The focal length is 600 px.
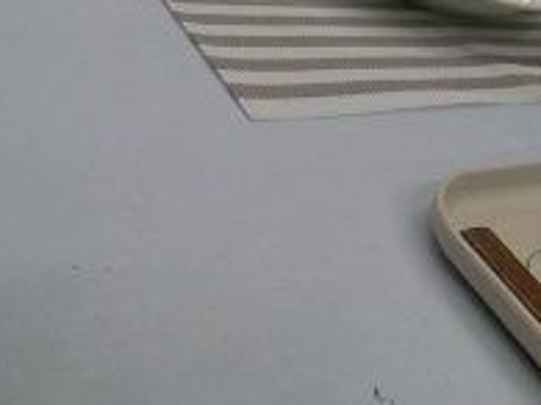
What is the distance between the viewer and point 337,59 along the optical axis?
32.5 cm

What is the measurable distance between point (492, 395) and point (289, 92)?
0.513 feet

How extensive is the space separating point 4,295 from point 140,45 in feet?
0.505

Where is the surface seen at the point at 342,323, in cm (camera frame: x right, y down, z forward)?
(2.2, 3.8, 19.2)

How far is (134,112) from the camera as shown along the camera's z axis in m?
0.240

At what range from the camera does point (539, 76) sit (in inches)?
15.16

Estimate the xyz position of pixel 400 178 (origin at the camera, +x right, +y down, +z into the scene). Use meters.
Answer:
(0.053, -0.010, 0.259)

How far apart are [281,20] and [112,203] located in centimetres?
18.4

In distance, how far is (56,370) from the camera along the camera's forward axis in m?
0.152

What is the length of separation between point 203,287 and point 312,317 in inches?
1.37

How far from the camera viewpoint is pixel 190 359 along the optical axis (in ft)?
0.547

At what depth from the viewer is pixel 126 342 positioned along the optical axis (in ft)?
0.537

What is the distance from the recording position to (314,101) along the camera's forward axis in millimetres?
287

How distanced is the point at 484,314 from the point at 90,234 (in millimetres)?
134

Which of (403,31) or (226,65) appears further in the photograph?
(403,31)

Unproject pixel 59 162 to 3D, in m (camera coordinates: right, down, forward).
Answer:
(-0.075, -0.014, 0.207)

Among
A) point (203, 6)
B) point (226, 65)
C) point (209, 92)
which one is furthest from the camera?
point (203, 6)

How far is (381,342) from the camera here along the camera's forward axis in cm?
19.1

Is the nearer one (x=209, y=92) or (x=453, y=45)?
(x=209, y=92)

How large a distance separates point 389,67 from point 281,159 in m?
0.122

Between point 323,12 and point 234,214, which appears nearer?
point 234,214

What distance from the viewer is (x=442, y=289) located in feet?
0.710

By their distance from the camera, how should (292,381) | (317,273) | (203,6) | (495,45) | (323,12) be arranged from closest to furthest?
1. (292,381)
2. (317,273)
3. (203,6)
4. (323,12)
5. (495,45)
